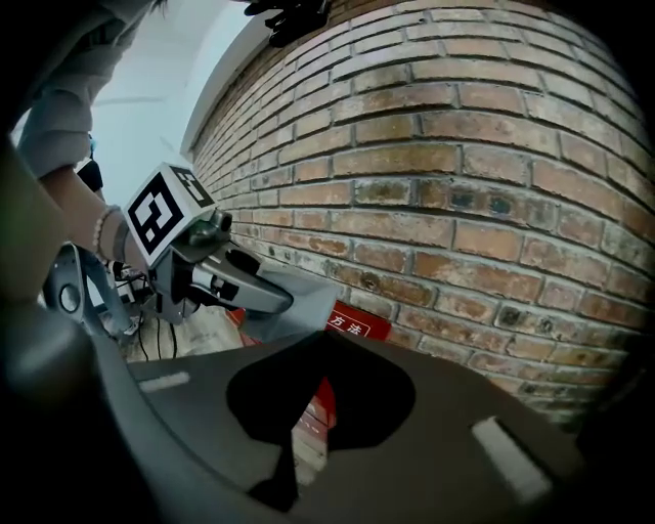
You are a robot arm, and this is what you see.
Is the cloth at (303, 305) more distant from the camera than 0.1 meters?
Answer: yes
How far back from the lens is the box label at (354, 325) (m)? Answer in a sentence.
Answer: Looking through the camera, the box label at (354, 325) is about 0.288 meters away.
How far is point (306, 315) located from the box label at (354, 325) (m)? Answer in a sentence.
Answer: The distance separating point (306, 315) and the box label at (354, 325) is roughly 0.157 meters.
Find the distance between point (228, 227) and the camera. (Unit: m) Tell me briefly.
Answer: The camera depth at point (228, 227) is 0.164 meters.
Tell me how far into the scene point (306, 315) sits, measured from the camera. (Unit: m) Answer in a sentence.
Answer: Relative to the camera, point (306, 315) sits at a depth of 0.169 meters.
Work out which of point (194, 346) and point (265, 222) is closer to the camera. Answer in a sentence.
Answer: Of point (194, 346) and point (265, 222), the one in front from the camera's view is point (265, 222).
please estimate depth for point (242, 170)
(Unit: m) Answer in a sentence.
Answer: The estimated depth of point (242, 170) from the camera is 0.532 meters.
